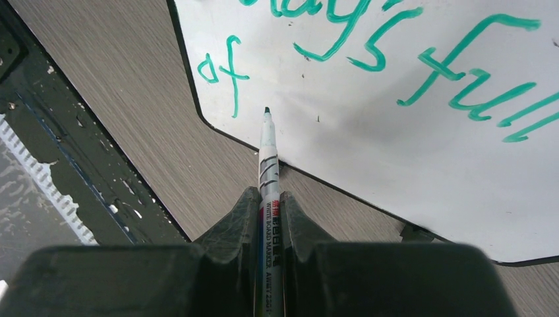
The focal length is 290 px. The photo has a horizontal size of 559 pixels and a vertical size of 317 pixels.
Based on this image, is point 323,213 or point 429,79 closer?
point 429,79

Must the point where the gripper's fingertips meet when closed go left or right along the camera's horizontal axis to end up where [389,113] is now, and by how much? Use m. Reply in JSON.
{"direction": "right", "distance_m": 0.066}

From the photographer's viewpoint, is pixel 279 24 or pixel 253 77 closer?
pixel 279 24

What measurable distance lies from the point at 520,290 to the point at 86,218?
48.0 centimetres

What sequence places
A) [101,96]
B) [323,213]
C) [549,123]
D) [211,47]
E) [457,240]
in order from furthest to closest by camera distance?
[101,96]
[323,213]
[457,240]
[211,47]
[549,123]

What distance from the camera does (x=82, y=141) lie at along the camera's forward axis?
34.1cm

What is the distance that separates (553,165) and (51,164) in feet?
1.541

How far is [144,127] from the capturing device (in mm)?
320

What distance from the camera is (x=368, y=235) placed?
11.25 inches

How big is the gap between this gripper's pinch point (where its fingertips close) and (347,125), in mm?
72

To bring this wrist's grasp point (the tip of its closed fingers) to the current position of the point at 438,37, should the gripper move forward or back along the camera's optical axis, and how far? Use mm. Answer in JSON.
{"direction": "back", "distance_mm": 35}

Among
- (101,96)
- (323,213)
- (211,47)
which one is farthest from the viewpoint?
(101,96)

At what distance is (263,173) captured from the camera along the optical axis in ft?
0.455

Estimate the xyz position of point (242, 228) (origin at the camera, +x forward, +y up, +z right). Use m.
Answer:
(0.093, -0.022, -0.011)

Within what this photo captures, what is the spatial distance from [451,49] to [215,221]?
0.897ft

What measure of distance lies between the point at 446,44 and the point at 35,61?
0.425 metres

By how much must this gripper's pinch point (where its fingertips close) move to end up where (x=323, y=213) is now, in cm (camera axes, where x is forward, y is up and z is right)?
(14.3, -3.5, 5.1)

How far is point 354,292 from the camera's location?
0.104 feet

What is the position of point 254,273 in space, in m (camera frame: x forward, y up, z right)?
(0.103, -0.040, -0.008)

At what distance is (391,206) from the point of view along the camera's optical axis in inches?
9.31

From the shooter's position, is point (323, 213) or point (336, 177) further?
point (323, 213)

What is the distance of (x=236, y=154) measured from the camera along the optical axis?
0.990 feet

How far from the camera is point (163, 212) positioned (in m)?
0.334

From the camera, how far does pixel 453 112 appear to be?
0.139 meters

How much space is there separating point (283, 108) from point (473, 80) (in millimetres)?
112

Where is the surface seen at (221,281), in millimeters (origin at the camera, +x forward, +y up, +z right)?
(49, -20, -9)

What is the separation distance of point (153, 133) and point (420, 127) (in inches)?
10.67
